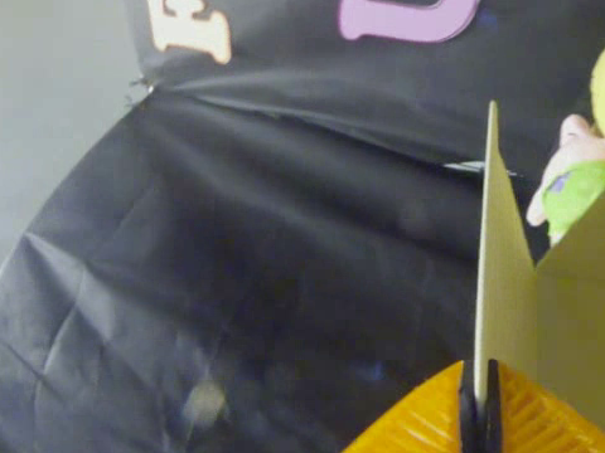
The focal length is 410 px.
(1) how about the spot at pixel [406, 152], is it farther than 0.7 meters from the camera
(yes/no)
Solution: yes
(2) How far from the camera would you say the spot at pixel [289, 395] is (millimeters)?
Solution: 688 millimeters
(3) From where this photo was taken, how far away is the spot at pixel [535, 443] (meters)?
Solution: 0.079 meters
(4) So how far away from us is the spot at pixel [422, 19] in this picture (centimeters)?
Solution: 73.9 centimeters
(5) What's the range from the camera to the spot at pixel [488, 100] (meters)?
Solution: 0.842 meters
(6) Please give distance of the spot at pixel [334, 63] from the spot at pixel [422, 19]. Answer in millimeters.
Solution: 263 millimeters
